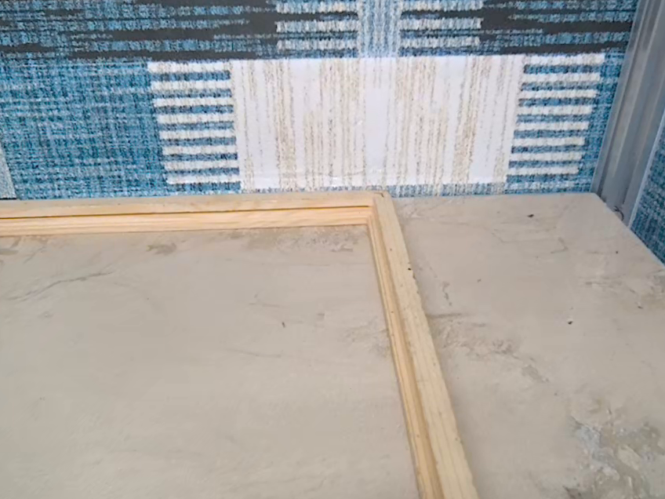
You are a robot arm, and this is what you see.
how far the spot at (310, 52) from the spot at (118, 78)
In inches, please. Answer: about 6.5 inches
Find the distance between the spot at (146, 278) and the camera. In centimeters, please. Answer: about 37.2 centimeters
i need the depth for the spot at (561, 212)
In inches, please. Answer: about 17.8 inches
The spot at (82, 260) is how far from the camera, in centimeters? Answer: about 39.0 centimeters
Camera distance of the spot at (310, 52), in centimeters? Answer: about 45.5 centimeters
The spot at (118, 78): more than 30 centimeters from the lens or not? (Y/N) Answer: Y
